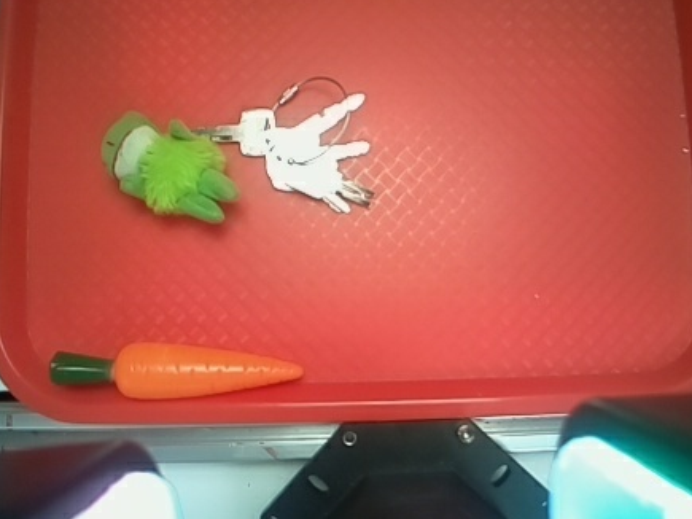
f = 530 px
So how far away from us is the spot at pixel column 439, row 290 in this picture (meters)? Roughly is fine.

0.28 m

What's the camera depth reading for the spot at pixel column 618, row 331 (meters)? Roughly is fine.

0.28 m

i need the depth for the keys at column 309, row 158
(Unit: meters) Roughly is fine.

0.29 m

Do you have the frog in sight? Yes or no?

yes

Give the pixel coordinates of a carrot.

column 182, row 368

